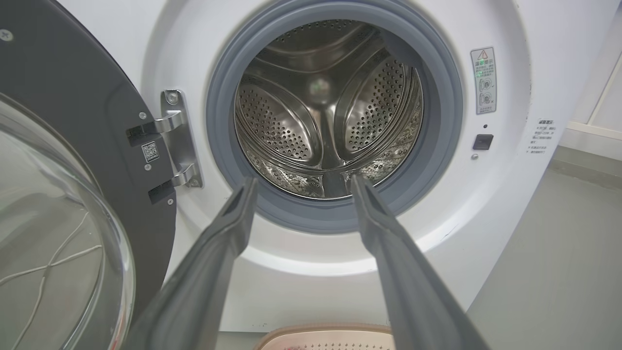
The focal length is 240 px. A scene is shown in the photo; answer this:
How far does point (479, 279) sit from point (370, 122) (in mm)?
476

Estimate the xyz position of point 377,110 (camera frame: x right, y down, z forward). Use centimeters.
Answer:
(20.3, -17.5, 71.7)

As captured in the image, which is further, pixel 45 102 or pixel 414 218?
pixel 414 218

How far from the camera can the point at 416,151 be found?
39.0 cm

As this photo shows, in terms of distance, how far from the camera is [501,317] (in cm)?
58.3

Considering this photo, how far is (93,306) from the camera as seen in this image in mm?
230

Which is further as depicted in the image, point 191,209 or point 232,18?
point 191,209

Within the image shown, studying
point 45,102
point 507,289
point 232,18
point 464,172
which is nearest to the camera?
point 45,102

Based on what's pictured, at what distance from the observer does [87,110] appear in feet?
0.682

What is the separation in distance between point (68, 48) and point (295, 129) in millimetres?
571

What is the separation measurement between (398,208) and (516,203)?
0.178 metres

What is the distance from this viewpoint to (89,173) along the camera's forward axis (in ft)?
0.715

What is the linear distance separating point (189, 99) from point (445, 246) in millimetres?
452

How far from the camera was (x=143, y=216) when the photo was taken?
27.8 cm

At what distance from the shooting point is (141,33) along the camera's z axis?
0.839ft

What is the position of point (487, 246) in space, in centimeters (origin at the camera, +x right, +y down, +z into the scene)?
(30.5, 13.3, 40.1)

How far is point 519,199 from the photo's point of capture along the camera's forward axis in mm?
354

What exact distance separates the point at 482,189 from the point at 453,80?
0.176 meters

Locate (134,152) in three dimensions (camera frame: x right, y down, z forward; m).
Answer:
(-0.189, -0.018, 0.256)

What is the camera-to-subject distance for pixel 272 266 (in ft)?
1.412

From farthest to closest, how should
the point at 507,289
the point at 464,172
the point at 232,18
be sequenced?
the point at 507,289 > the point at 464,172 > the point at 232,18

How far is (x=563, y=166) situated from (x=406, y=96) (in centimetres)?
118.8

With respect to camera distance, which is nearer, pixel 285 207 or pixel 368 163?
pixel 285 207
